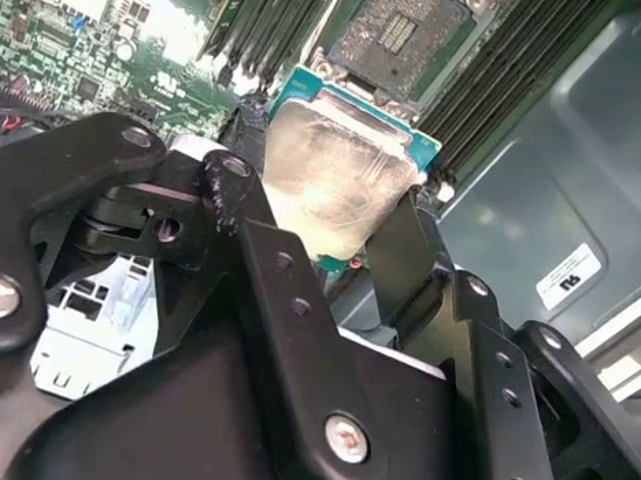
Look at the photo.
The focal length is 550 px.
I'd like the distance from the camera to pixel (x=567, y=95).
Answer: Roughly 29 cm from the viewpoint.
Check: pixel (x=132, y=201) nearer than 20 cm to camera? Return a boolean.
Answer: true
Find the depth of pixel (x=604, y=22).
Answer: Looks like 28 cm.
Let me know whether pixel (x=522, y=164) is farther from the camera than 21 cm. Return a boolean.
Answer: true
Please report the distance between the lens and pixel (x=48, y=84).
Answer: Estimated at 29 cm.
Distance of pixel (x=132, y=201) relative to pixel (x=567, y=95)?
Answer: Best guess: 27 cm.
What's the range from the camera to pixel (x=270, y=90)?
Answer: The camera is 30 cm from pixel (x=270, y=90).
